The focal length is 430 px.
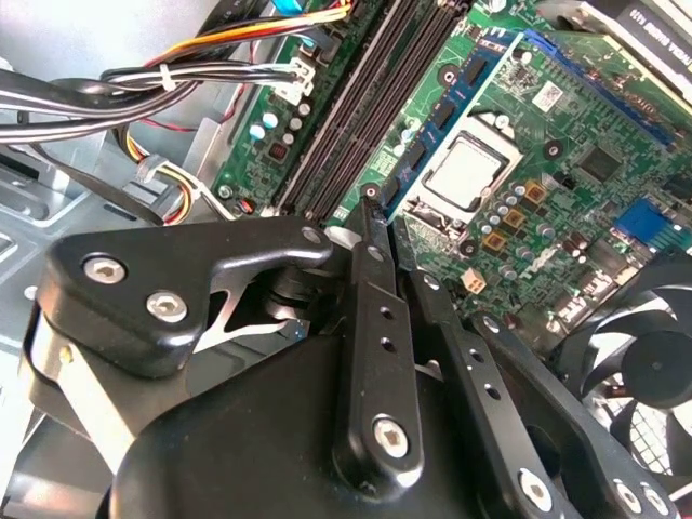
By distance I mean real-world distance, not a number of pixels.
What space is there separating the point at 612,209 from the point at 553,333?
0.302ft

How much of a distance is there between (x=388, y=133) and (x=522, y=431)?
0.18 m

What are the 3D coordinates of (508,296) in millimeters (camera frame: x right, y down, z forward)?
(112, 28, 293)

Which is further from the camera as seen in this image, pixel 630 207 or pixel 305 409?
pixel 630 207

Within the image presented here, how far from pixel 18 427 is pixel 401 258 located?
13.6 centimetres

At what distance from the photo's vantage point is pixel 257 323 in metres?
0.11

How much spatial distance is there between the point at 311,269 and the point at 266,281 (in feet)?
0.04

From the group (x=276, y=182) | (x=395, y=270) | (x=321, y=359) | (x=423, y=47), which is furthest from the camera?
(x=276, y=182)

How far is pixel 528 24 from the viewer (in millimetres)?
208

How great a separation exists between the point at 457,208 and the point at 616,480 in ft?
0.61

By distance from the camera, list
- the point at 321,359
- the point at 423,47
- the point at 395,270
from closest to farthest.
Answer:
the point at 321,359 < the point at 395,270 < the point at 423,47

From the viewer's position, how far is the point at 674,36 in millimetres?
150

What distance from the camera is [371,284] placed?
0.356 ft

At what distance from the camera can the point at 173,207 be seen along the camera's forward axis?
0.22m

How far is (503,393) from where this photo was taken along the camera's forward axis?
8.8 centimetres

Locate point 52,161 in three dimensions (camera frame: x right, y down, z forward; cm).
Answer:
(-11.8, -3.8, 17.0)

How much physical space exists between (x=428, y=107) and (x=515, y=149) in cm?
5.4

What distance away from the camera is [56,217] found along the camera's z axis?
0.568ft

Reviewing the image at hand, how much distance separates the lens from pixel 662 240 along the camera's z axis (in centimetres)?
24.7

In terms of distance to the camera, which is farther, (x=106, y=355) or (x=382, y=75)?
(x=382, y=75)

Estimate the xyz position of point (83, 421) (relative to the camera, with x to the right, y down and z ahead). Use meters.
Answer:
(-0.045, 0.028, 0.073)

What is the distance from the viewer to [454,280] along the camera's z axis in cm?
28.4

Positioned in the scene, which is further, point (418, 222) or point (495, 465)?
point (418, 222)
